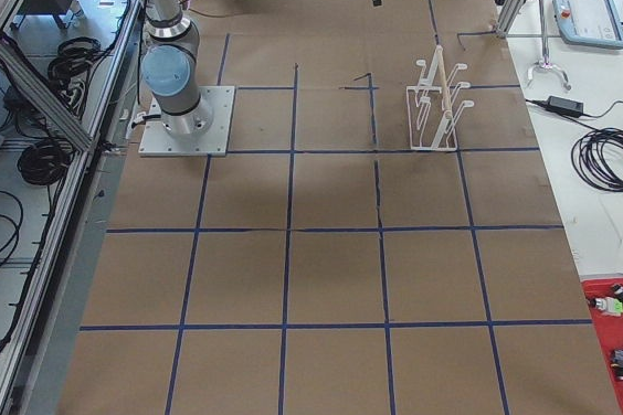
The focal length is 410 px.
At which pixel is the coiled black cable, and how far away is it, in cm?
(609, 158), 123.9 cm
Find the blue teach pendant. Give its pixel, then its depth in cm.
(584, 17), 151.5 cm
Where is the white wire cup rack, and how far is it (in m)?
(435, 108), 1.237 m
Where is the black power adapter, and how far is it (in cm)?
(556, 103), 133.1 cm
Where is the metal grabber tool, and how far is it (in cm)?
(546, 63), 143.2 cm
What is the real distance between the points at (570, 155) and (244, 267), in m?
1.021
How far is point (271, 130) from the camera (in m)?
1.220
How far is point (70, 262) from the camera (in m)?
1.856
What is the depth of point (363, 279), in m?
0.998
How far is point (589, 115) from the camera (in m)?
1.321
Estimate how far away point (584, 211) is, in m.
1.158
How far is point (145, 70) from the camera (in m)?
1.025
